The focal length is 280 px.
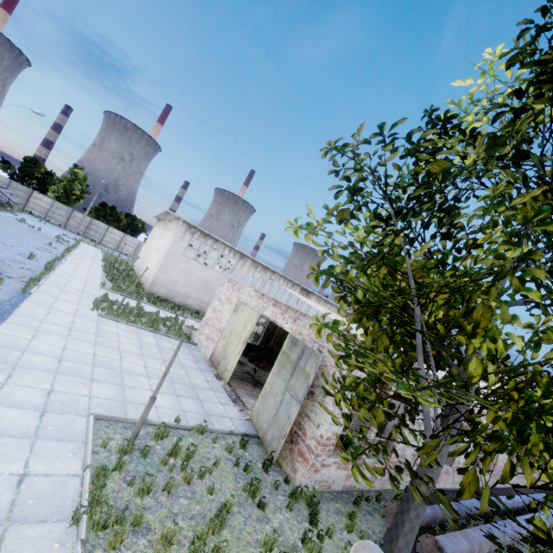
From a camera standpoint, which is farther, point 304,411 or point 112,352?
point 112,352

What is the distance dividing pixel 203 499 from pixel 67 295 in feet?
47.2

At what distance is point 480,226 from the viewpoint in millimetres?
2652

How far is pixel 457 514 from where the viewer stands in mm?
2842

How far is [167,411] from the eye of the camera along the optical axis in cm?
932

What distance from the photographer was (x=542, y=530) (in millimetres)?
2496

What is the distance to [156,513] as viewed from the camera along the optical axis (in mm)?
5652

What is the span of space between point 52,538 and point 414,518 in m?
5.55

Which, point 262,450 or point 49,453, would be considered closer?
point 49,453

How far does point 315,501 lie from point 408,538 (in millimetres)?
5148

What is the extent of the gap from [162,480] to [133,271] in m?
35.1

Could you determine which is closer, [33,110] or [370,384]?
[370,384]

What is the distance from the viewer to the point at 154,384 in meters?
10.7

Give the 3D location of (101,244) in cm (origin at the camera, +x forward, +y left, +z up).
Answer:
(5094, 3223, 597)

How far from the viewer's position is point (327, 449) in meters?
8.86

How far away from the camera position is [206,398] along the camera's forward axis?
11.5 meters

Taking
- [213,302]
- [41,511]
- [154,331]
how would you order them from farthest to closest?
1. [213,302]
2. [154,331]
3. [41,511]

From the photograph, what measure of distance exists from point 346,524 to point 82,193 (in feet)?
200

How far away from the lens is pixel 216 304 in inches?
730

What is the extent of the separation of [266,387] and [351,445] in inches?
365

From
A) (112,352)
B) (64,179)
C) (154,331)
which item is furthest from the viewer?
(64,179)

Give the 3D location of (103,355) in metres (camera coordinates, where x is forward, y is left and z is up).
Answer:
(11.00, 6.89, -3.15)

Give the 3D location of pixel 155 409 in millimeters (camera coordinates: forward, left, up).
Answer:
(9141, 4013, -4385)
